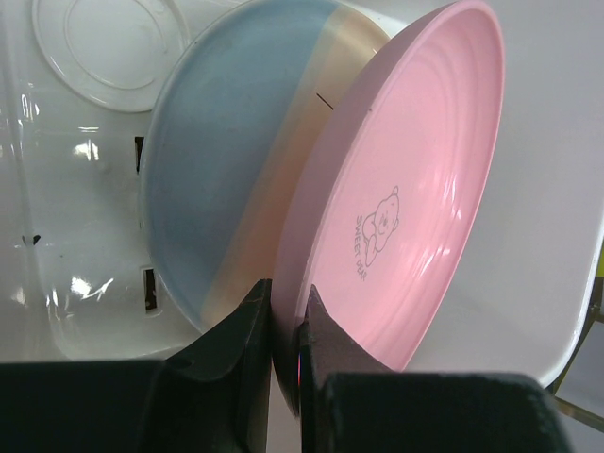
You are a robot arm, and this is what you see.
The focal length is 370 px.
The direct distance between the surface at [307, 129] and the surface at [315, 180] works out to 11.3 cm.
The direct distance between the surface at [156, 260] and the pink plate @ [406, 189] works out to 13.0 cm.
The direct distance between the surface at [557, 365] and the surface at [360, 155] works out to 22.9 cm.
The direct distance between the surface at [218, 156] and the surface at [587, 289] works out to 27.2 cm.
